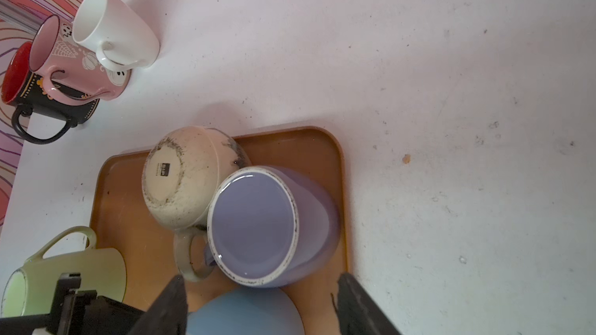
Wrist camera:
the blue mug at (246, 324) vertical offset from gripper line, end-effector frame = 11.3 cm down
left or right from the jaws to the cream mug at (176, 179) = Left
left/right shift for the purple mug at (254, 225) = 0.5 cm to the left
the blue mug at (246, 324) lateral side relative to the gripper = Left
forward reach from the fingertips to the blue mug at (246, 324) = 5.4 cm
